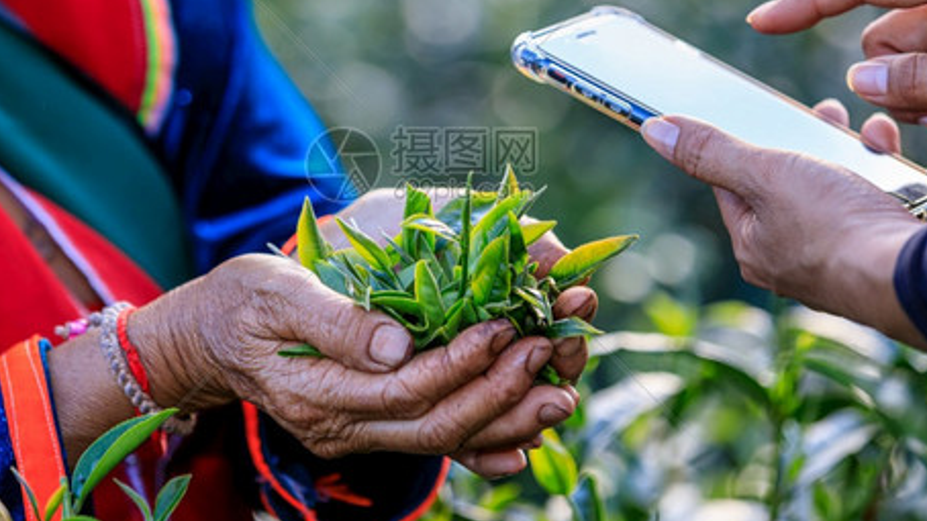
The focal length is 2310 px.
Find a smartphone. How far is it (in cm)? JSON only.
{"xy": [705, 92], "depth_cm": 75.8}
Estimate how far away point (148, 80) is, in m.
0.831
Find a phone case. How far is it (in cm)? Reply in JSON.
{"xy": [636, 113], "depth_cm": 73.6}
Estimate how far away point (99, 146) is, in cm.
81.3
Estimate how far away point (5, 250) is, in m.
0.756
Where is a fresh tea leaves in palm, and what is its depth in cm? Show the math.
Pixel: (454, 266)
Opposite edges: (299, 258), (621, 250)
Apparent size = √((621 − 299)² + (258 − 250)²) = 322 px
Actual size ≈ 9.5 cm
Depth = focal length × actual size / apparent size = 2310 × 9.5 / 322 = 68.2 cm
